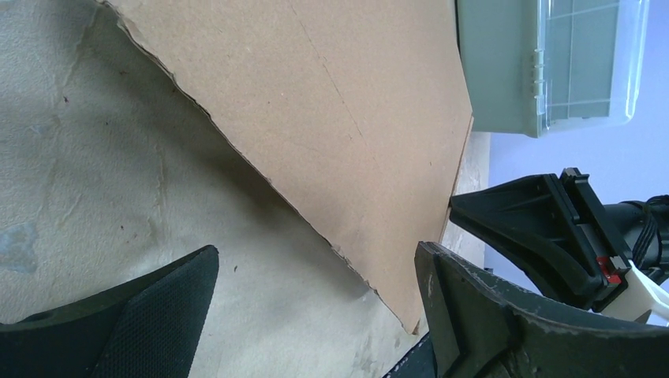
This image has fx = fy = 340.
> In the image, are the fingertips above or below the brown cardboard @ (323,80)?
below
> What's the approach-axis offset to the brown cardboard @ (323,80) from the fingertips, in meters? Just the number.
0.065
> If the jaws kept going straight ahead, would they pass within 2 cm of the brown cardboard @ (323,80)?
no
